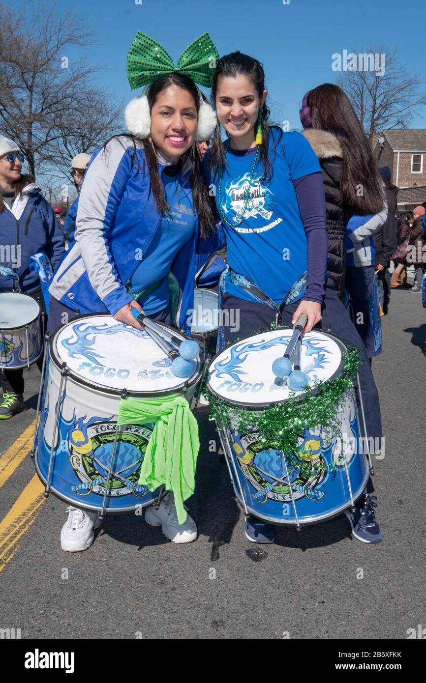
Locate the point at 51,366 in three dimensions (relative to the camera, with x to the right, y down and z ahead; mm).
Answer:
(-624, 96, 2174)

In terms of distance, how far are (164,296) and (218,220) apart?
44 cm

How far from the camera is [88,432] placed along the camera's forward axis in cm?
205

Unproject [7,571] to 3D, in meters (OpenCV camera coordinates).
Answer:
(-0.88, 0.99, 2.41)

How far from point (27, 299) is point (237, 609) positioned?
2.76m

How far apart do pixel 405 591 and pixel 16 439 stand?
279cm

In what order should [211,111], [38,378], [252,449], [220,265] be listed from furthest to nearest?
[38,378] > [220,265] > [211,111] > [252,449]

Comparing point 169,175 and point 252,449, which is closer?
point 252,449

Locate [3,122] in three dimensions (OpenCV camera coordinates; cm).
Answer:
(-647, -677, 1731)

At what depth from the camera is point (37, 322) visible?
13.5 feet

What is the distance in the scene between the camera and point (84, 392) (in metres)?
2.01

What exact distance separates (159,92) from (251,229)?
0.69 meters

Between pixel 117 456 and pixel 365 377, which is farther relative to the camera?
pixel 365 377

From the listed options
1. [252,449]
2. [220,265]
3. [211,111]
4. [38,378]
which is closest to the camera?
[252,449]

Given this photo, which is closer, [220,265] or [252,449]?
[252,449]

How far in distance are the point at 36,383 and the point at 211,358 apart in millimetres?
3409

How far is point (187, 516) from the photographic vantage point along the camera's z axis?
273cm

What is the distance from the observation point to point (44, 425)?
7.42 ft

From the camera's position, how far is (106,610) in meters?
2.15

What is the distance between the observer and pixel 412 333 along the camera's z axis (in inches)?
293

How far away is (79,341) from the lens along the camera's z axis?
7.31ft

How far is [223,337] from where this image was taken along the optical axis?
2.74m

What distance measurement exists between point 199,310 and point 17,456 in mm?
1638
